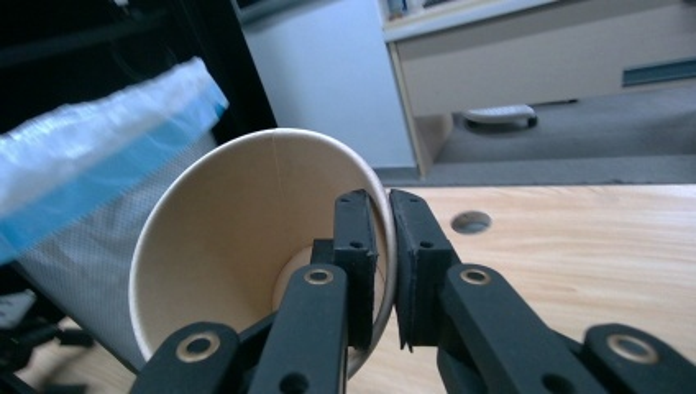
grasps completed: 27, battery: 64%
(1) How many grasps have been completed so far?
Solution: So far, 27 grasps have been completed.
(2) How much is the distance from the surface at (360, 99) to the pale blue bag near (91, 164)?
Solution: 157 cm
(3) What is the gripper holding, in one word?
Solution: Cup
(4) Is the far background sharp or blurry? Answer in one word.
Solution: Blurry
(5) Give the depth of the surface at (389, 92) relative to the camera.
Solution: 163 cm
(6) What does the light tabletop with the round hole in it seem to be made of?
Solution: Wood or wood-look laminate
